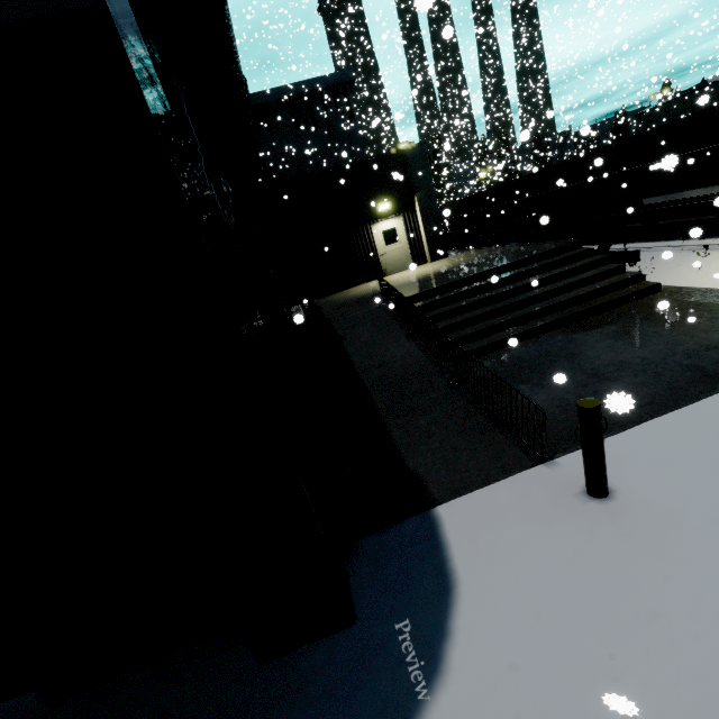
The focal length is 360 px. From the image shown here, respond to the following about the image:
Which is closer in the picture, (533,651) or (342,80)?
(533,651)

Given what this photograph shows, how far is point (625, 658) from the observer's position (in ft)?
8.63

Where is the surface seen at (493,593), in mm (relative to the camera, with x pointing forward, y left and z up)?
(3340, -1247, -2176)

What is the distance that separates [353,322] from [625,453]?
6.85 meters

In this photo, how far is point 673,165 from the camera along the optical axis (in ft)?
14.9

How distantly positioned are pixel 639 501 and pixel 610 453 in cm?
85

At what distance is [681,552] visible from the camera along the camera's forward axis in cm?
321

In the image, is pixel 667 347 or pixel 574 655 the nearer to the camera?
pixel 574 655

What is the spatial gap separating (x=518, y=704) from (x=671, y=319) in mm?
8249

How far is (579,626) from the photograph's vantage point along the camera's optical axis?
9.52ft

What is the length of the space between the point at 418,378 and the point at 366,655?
4.67m

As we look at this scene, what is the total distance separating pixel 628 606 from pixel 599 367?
476cm

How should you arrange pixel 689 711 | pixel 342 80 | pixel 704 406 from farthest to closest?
pixel 342 80, pixel 704 406, pixel 689 711

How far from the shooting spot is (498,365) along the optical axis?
8016 mm

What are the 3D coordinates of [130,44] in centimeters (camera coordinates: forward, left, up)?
(226, 144, 198)

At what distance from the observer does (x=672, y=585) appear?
2.97 m

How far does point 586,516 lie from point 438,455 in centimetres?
199

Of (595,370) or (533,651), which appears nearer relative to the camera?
(533,651)

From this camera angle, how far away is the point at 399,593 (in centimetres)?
361

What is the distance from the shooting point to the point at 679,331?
23.3 feet

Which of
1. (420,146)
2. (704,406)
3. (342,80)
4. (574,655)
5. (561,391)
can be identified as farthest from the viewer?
(342,80)

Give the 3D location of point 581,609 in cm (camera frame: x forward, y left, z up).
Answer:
(301, -186, -209)

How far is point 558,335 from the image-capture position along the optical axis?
8.62 metres
